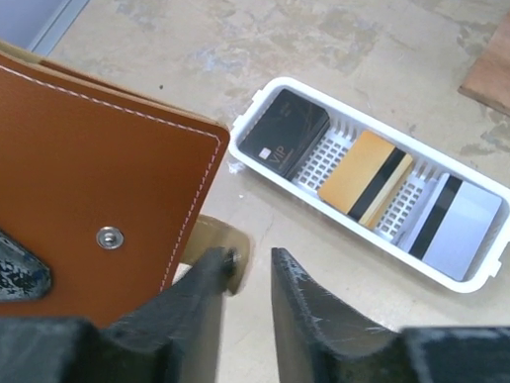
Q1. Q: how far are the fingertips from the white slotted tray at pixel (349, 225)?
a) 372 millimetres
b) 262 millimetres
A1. b

